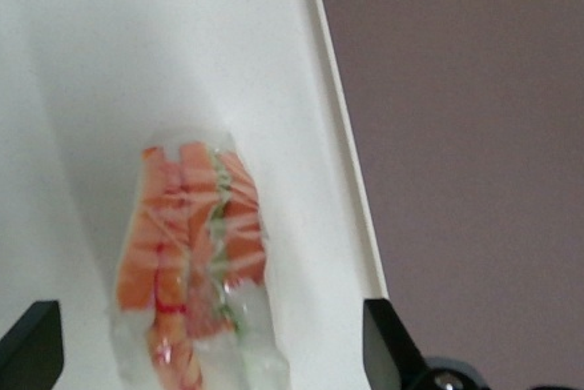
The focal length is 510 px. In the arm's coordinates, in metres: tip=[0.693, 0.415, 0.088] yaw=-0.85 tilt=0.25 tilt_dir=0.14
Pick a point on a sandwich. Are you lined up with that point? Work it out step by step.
Sandwich: at (197, 274)
Spot straight below the gripper: (212, 288)
Error right in the image ≈ -0.006 m
Error up in the image ≈ 0.005 m
Image right, in the arm's axes = (cos(yaw), sin(yaw)) = (cos(-0.85), sin(-0.85)) = (0.660, -0.751)
Image up, in the arm's axes = (-sin(yaw), cos(yaw)) = (0.751, 0.660)
Move = error right · image right + error up · image up = -0.006 · (0.660, -0.751) + 0.005 · (0.751, 0.660) = (0.000, 0.008) m
Target = tip + move = (0.693, 0.415) + (0.000, 0.008) = (0.693, 0.423) m
Distance to move = √(0.000² + 0.008²) = 0.008 m
Lined up (within 0.02 m)? 0.008 < 0.02, so yes
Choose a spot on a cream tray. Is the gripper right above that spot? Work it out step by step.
Cream tray: at (84, 8)
Spot straight below the gripper: (212, 288)
Error right in the image ≈ -0.057 m
Error up in the image ≈ 0.120 m
Image right, in the arm's axes = (cos(yaw), sin(yaw)) = (cos(-0.85), sin(-0.85)) = (0.660, -0.751)
Image up, in the arm's axes = (-sin(yaw), cos(yaw)) = (0.751, 0.660)
Move = error right · image right + error up · image up = -0.057 · (0.660, -0.751) + 0.120 · (0.751, 0.660) = (0.052, 0.122) m
Target = tip + move = (0.693, 0.415) + (0.052, 0.122) = (0.745, 0.537) m
Distance to move = √(0.052² + 0.122²) = 0.133 m
Lined up (within 0.02 m)? 0.133 ≥ 0.02, so no
